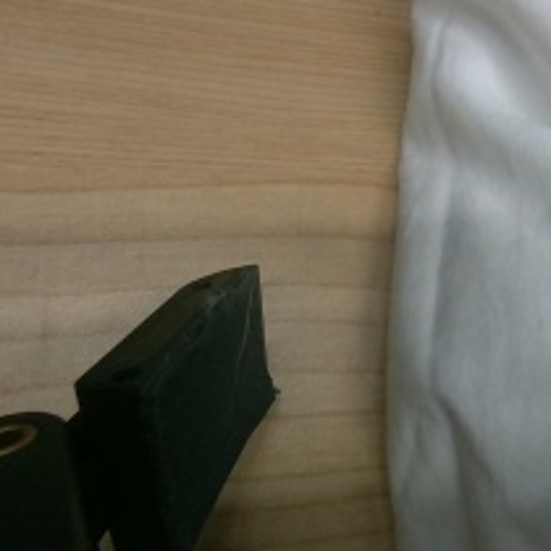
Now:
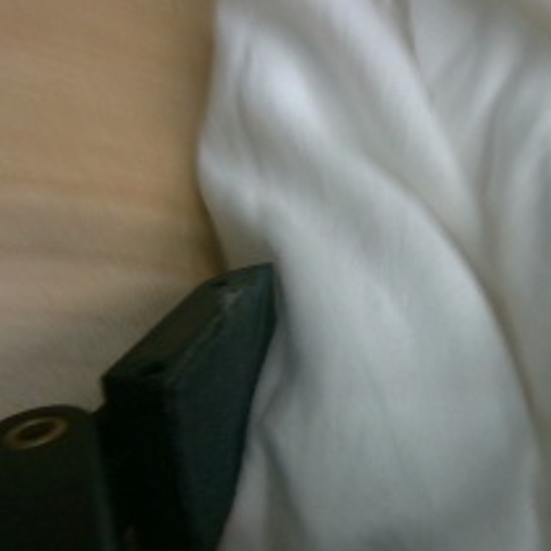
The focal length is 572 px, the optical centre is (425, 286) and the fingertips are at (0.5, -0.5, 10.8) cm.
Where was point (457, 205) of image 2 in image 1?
out of view
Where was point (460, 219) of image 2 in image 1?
out of view
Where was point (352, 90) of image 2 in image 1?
[539, 61]
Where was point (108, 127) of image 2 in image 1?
[342, 130]
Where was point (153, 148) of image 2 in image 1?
[380, 144]
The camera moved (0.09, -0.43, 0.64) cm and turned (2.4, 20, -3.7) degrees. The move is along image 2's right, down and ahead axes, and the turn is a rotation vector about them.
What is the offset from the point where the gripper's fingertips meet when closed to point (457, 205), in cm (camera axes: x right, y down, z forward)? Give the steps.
In image 1: out of view, so can't triangulate
Estimated depth ≈ 11.4 cm
Right of the camera = (x − centre x) × depth ÷ focal length = (457 − 425) × 11.4 ÷ 572 = 0.6 cm
Down from the camera = (y − centre y) × depth ÷ focal length = (205 − 286) × 11.4 ÷ 572 = -1.6 cm
From the fingertips = (right, down, depth) − fingertips = (0.6, -1.6, 11.4) − (0.5, -0.5, 10.8) = (0.1, -1.1, 0.6) cm
Is that point where the fingertips would close? maybe
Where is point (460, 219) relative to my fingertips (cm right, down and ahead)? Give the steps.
In image 1: out of view, so can't triangulate
Estimated depth ≈ 11.4 cm
Right of the camera = (x − centre x) × depth ÷ focal length = (460 − 425) × 11.4 ÷ 572 = 0.7 cm
Down from the camera = (y − centre y) × depth ÷ focal length = (219 − 286) × 11.4 ÷ 572 = -1.3 cm
From the fingertips = (right, down, depth) − fingertips = (0.7, -1.3, 11.4) − (0.5, -0.5, 10.8) = (0.2, -0.8, 0.6) cm
Is that point where the fingertips would close? maybe
